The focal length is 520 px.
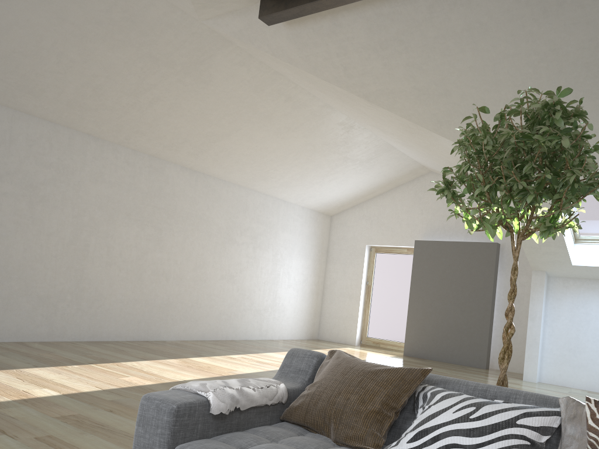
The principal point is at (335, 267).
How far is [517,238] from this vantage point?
97.0 inches

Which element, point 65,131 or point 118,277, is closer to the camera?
point 65,131

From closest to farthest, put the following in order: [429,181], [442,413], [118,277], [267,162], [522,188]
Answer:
1. [442,413]
2. [522,188]
3. [118,277]
4. [267,162]
5. [429,181]

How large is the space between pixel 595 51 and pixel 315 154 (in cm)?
508

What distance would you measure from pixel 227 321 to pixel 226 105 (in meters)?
3.91

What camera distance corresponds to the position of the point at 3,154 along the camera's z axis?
240 inches

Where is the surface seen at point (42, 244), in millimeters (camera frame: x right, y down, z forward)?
(-3688, -288, 6534)

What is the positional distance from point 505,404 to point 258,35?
4.79 meters

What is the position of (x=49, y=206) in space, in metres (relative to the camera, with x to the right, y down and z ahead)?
(-3.62, -0.77, 6.58)

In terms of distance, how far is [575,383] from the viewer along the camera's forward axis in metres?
7.77

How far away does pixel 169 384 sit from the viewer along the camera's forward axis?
188 inches

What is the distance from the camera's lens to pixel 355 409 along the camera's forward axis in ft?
6.50

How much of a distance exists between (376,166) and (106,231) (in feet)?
15.9

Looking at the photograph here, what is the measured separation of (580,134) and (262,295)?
8233mm

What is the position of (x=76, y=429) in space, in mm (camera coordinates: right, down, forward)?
(-1558, 977, 3122)

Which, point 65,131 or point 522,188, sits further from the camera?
point 65,131

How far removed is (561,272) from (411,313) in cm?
298

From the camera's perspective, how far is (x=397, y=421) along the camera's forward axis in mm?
2085

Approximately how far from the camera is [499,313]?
30.7 feet

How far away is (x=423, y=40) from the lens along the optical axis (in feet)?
15.6

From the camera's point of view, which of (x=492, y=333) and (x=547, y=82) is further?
(x=492, y=333)

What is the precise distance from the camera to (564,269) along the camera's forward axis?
779 centimetres

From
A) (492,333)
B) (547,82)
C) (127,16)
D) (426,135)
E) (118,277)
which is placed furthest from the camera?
(492,333)
